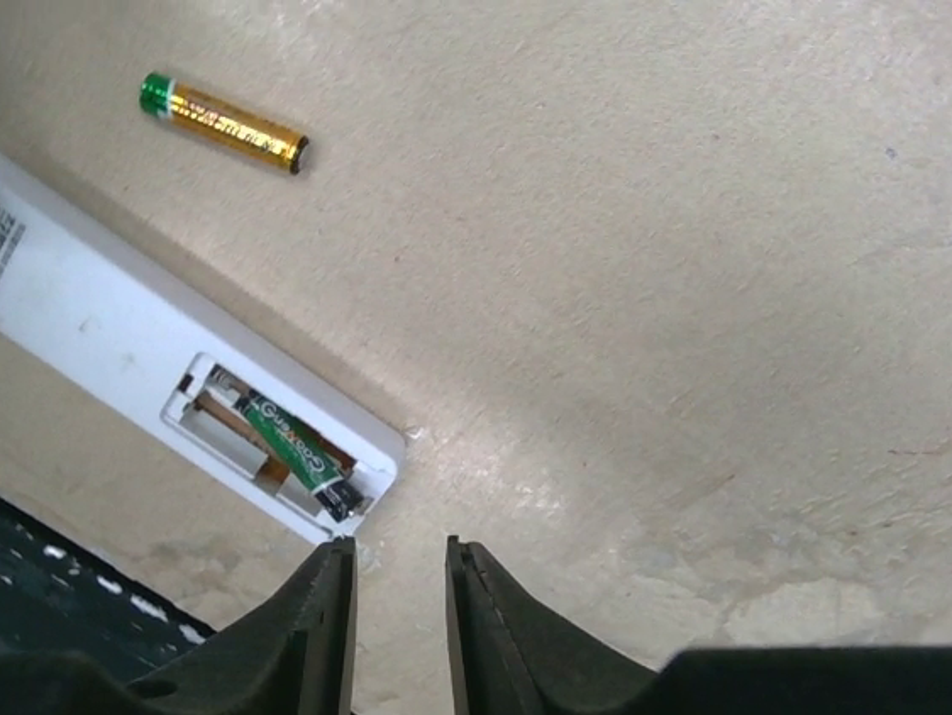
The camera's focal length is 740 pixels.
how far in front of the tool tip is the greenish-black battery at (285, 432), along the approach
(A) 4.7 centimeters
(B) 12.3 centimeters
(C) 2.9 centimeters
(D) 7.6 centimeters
(A) 4.7 centimeters
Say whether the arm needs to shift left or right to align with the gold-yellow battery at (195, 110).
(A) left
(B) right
(A) left
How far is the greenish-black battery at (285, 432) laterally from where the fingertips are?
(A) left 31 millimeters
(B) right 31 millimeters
(A) left 31 millimeters
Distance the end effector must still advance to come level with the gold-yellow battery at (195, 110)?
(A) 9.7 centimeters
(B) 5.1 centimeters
(A) 9.7 centimeters
